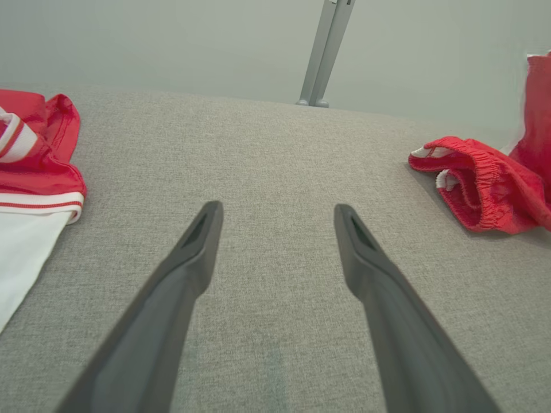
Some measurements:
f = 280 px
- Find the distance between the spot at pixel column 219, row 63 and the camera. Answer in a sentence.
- The range from the camera to the spot at pixel column 219, row 63 is 57.0 cm.
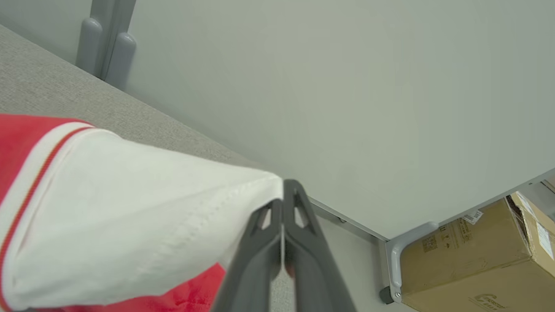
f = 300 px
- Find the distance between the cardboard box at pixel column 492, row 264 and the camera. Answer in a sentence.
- The range from the camera to the cardboard box at pixel column 492, row 264 is 71.8 cm.
